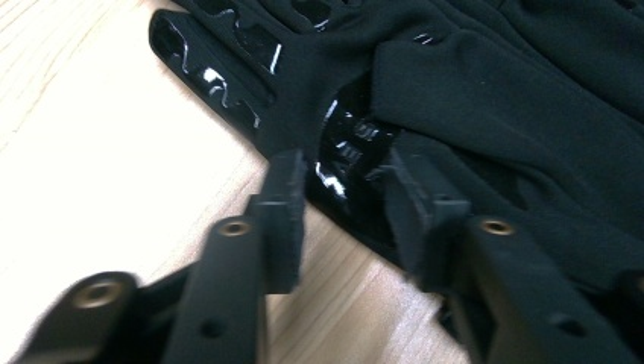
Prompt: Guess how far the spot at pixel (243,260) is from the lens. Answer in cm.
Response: About 6.3cm.

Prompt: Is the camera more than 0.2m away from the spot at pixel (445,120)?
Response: No.

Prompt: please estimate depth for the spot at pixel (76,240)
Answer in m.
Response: About 0.101m.

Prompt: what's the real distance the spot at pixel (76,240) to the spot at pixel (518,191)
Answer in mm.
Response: About 145mm.

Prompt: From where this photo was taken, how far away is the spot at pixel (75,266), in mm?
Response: About 99mm.

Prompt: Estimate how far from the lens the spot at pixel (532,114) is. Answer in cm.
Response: About 12.9cm.

